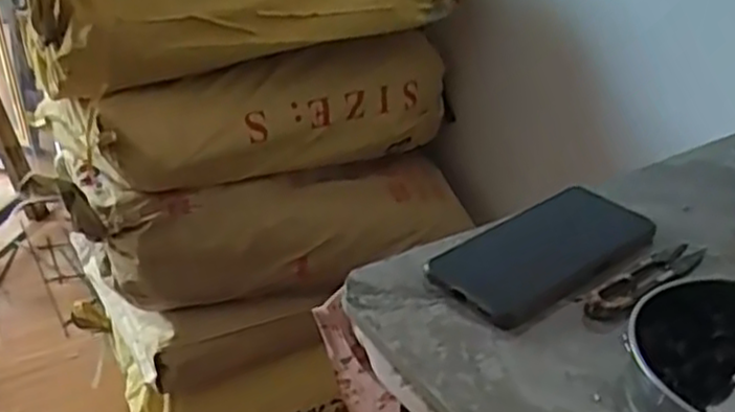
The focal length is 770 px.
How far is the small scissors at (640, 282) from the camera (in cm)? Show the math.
Opposite edges: (585, 316), (705, 247)
Real span parallel to the image plane ≈ 9.2 cm
Span in the image = √((705 − 585)² + (316 − 247)²) = 138 px
Depth = focal length × real span ÷ span in the image = 770 × 9.2 ÷ 138 = 51.3 cm
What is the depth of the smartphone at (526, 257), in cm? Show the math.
Opposite edges: (460, 299), (632, 210)
Real span parallel to the image plane ≈ 13.5 cm
Span in the image = √((632 − 460)² + (299 − 210)²) = 194 px
Depth = focal length × real span ÷ span in the image = 770 × 13.5 ÷ 194 = 53.6 cm
